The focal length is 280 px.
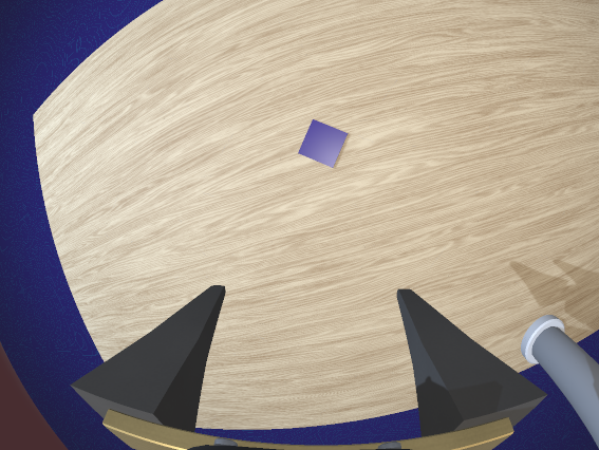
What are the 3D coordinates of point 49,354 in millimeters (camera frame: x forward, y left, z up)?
(1622, 2217, -1112)

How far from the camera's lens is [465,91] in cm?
30.7

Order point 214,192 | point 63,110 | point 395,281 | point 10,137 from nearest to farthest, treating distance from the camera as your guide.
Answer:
point 395,281, point 214,192, point 63,110, point 10,137

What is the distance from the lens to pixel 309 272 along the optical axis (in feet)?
1.259

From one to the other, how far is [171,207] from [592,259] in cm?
70.8

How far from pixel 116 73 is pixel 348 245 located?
1.628 ft

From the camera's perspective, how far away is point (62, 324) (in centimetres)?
146.9

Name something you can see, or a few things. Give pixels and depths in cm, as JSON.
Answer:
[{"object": "tile", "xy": [322, 143], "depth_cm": 34.9}]

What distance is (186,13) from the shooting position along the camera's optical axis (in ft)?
1.151

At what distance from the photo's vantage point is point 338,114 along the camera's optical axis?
34.3cm

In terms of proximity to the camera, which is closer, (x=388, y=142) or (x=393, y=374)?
(x=388, y=142)

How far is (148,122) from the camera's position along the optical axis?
1.281 ft

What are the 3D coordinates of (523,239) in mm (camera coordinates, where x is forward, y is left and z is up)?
(322, -324, -19)

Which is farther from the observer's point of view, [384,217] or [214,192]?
[214,192]

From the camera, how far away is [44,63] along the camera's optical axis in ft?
3.857

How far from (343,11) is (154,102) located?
0.316 m

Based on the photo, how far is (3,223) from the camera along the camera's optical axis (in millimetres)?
1490

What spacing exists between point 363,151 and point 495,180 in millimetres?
189
